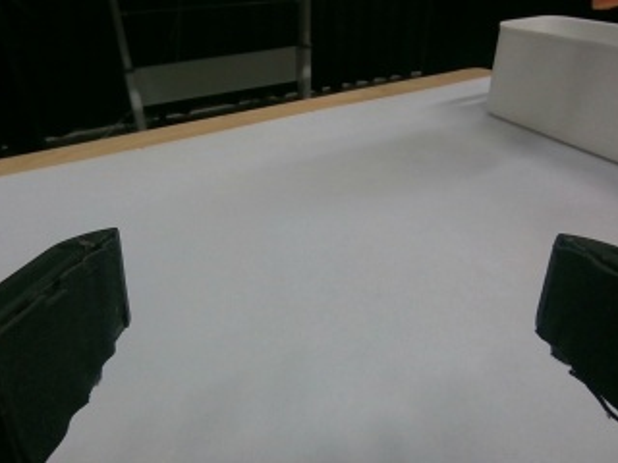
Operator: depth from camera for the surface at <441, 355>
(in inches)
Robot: The surface at <441, 355> sits about 8.3 inches away.
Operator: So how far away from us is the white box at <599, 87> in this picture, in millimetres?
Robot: It's about 374 millimetres away.
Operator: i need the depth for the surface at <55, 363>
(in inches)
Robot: 2.5 inches.
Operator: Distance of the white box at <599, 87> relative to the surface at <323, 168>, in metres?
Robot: ~0.251 metres
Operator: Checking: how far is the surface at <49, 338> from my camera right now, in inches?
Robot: Close to 2.5 inches.
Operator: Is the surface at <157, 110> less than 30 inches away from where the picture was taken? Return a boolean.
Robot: False
